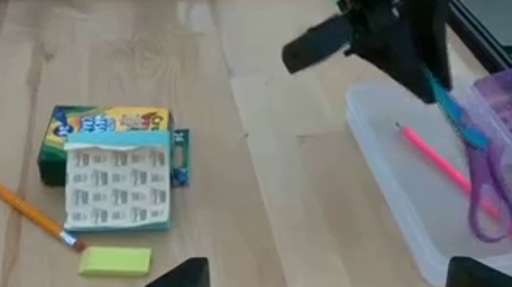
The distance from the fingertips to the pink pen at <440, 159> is 38 cm.
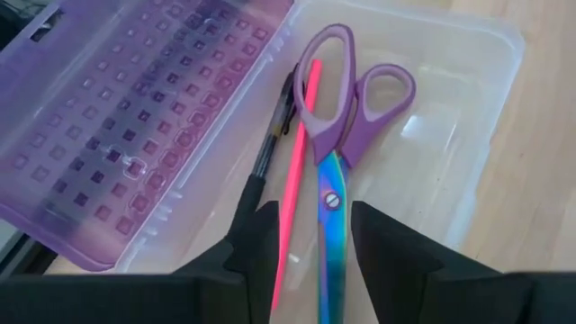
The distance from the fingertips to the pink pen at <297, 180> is 6 cm.
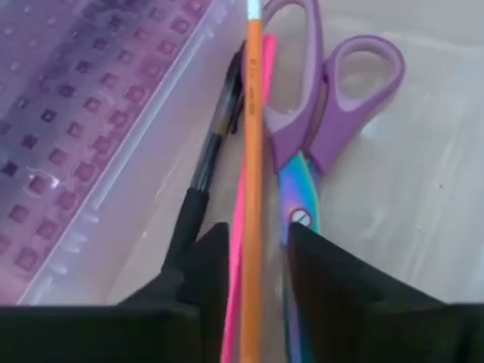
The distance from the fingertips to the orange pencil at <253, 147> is 4 cm.
